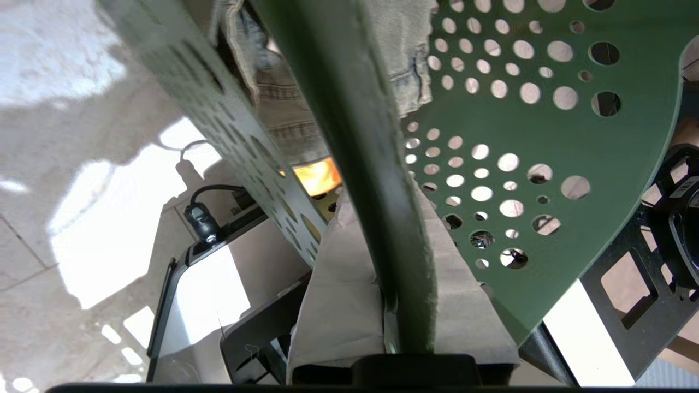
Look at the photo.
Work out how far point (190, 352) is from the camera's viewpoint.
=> 41.3 cm
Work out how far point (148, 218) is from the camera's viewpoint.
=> 62.7 cm
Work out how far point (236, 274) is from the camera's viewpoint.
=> 41.5 cm
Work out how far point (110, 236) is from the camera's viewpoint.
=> 60.8 cm
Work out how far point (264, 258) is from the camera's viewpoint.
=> 42.6 cm
